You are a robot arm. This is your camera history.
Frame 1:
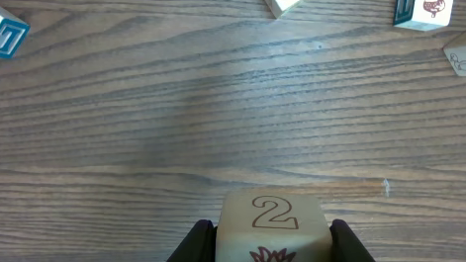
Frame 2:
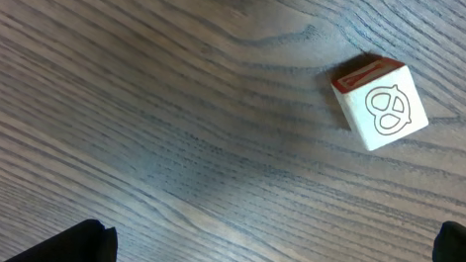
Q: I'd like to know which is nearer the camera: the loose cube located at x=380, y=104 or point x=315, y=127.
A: the loose cube located at x=380, y=104
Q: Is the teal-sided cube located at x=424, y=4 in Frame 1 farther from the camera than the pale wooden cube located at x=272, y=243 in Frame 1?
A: yes
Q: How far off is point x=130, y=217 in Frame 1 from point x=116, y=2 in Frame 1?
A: 17.1 centimetres
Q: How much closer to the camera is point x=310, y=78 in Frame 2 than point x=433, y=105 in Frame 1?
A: 10.1 centimetres
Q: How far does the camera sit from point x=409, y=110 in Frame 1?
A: 26.5 centimetres
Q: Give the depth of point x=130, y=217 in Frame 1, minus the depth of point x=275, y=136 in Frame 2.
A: 9.9 centimetres
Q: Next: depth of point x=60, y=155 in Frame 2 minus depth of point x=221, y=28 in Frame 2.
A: 3.2 centimetres
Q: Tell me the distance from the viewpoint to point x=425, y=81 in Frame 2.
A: 15.8 centimetres
